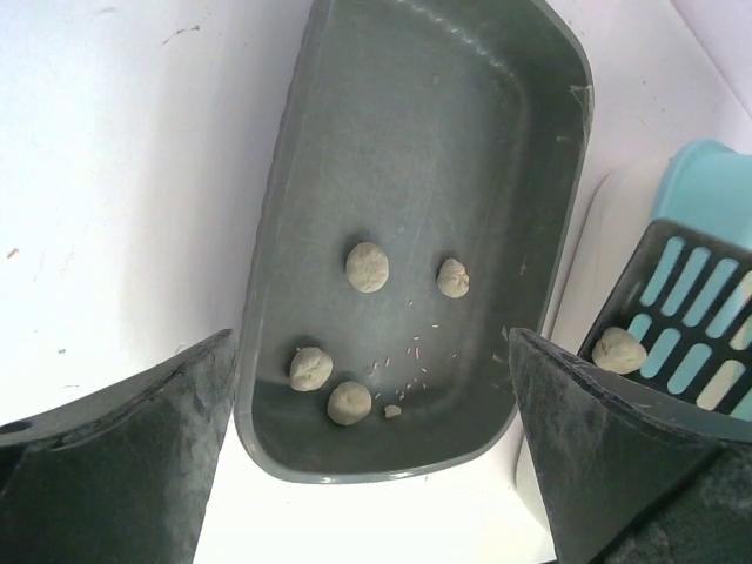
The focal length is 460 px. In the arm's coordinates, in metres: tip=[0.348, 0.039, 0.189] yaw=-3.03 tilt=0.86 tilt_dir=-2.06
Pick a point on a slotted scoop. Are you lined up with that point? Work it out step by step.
Slotted scoop: pixel (669, 340)
Where the gripper would land, going straight down: (256, 283)
Gap right in the picture ≈ 0.328 m
Gap up in the picture ≈ -0.079 m
Picture right, in the arm's axes = (cos(yaw), sin(yaw)) = (cos(-3.03), sin(-3.03)) = (-0.994, -0.111)
Picture up, in the arm's axes = (-sin(yaw), cos(yaw)) = (0.111, -0.994)
Move = gap right * picture right + gap up * picture up = 0.328 * (-0.994, -0.111) + (-0.079) * (0.111, -0.994) = (-0.335, 0.042) m
Goal = tip + move = (0.348, 0.039) + (-0.335, 0.042) = (0.013, 0.081) m
Distance to move = sqrt((-0.335)^2 + 0.042^2) = 0.338 m
Lined up (within 0.02 m)? 0.338 >= 0.02, so no
